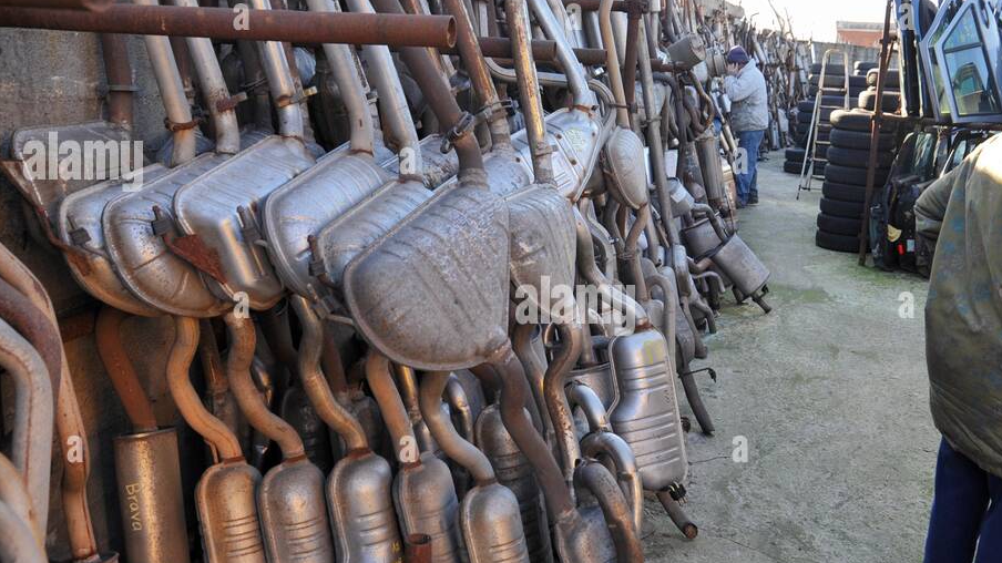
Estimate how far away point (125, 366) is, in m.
2.135
